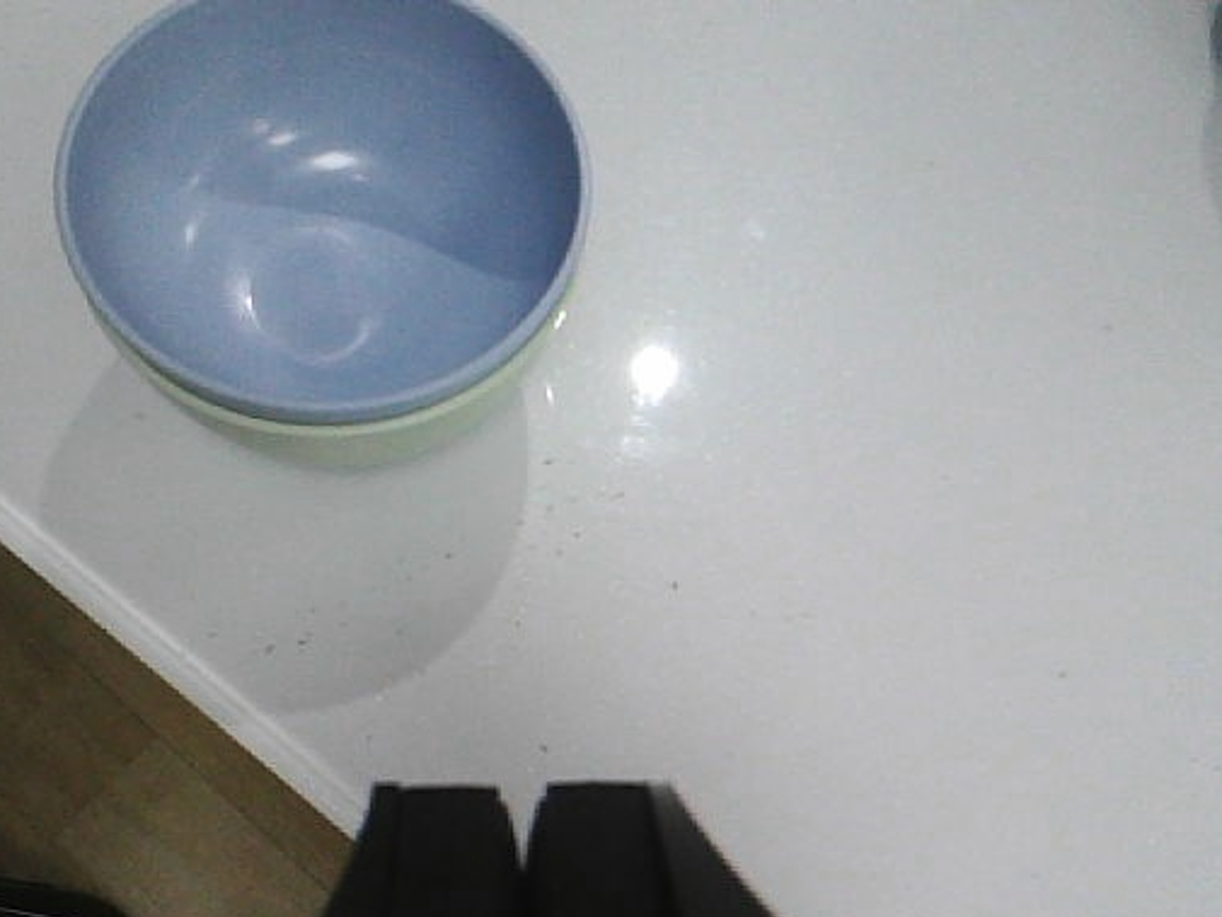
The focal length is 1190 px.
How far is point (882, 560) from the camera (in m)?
0.348
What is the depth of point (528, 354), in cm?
30.5
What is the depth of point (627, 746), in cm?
32.3
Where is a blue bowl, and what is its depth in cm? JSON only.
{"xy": [323, 199], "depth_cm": 36.1}
